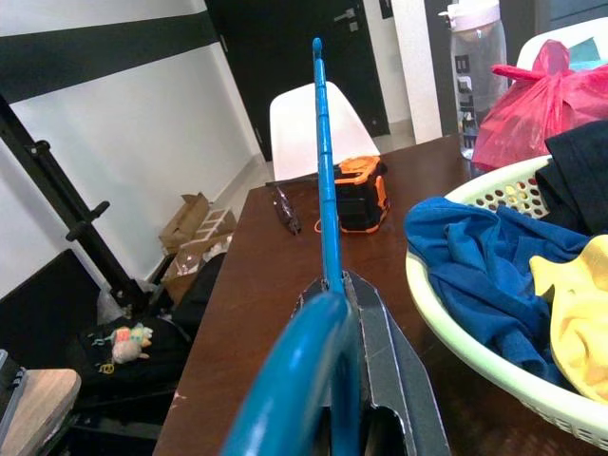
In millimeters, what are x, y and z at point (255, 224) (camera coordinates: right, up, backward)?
(-85, 5, -636)

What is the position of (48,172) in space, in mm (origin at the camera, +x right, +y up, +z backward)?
(-809, 174, -1209)

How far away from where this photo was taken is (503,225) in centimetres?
34.4

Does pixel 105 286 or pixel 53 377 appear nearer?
pixel 53 377

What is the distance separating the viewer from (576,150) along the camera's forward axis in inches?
12.75

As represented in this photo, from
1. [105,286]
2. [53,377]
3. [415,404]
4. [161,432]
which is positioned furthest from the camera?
[105,286]

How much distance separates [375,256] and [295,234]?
148 mm

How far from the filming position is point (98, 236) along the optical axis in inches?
52.57

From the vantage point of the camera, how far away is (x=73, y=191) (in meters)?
1.263

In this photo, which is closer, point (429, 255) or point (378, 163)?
point (429, 255)

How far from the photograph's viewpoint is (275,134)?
122.0cm

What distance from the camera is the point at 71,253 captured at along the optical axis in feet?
4.651

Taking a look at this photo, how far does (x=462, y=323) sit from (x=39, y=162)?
135.4 cm

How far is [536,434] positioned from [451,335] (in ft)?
0.312

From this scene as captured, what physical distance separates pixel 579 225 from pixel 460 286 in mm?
159

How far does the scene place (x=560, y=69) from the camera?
48.1 cm

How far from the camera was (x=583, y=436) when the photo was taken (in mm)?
188

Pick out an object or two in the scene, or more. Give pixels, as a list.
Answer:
- thin blue plastic hanger (324, 162)
